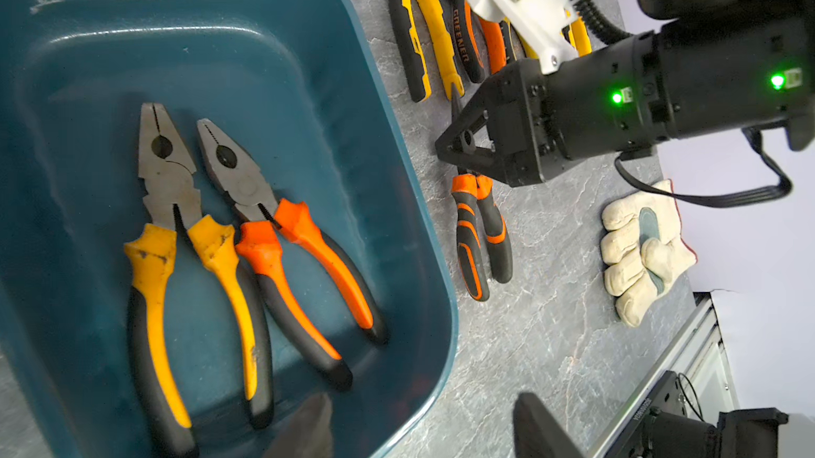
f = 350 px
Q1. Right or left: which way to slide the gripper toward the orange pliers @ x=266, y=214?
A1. My answer: left.

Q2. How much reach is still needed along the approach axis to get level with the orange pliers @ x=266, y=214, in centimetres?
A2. 11.9cm in the pointing direction.

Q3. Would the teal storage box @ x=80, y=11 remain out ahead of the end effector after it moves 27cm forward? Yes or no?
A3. no

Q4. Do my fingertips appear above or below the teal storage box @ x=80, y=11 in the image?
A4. The fingertips appear below the teal storage box @ x=80, y=11 in the image.

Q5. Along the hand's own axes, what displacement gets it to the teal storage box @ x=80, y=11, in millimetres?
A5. You'd move 160mm to the left, 93mm up and 129mm forward.

